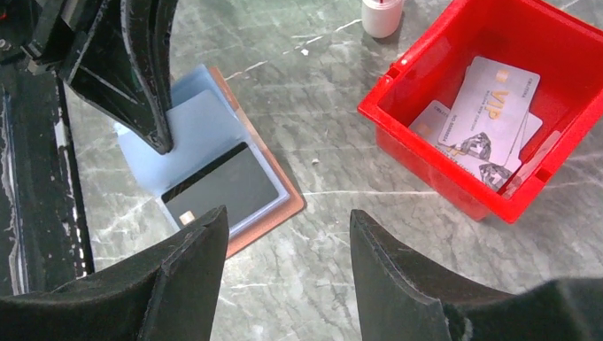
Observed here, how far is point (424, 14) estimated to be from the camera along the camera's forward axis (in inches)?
14.03

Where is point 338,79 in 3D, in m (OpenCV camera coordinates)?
(0.034, -0.084, 0.355)

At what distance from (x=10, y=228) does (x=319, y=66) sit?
0.341 m

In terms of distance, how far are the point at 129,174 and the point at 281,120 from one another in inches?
6.15

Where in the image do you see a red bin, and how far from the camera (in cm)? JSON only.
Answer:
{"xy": [591, 67], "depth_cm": 29.0}

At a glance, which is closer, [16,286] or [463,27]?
[463,27]

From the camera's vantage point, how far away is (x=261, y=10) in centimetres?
39.4

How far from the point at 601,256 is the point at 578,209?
3.6cm

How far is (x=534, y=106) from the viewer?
0.310 meters

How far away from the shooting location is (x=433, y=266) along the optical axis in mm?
89

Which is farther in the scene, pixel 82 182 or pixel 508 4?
pixel 82 182

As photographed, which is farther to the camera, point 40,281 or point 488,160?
point 40,281

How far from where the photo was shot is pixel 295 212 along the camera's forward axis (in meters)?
0.324

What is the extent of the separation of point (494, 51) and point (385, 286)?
31.5 cm

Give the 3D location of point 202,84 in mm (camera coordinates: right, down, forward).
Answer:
(-77, -66, 296)

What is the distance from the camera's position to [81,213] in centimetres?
36.8

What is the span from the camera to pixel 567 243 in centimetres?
28.1

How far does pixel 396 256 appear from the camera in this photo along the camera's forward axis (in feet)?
0.310
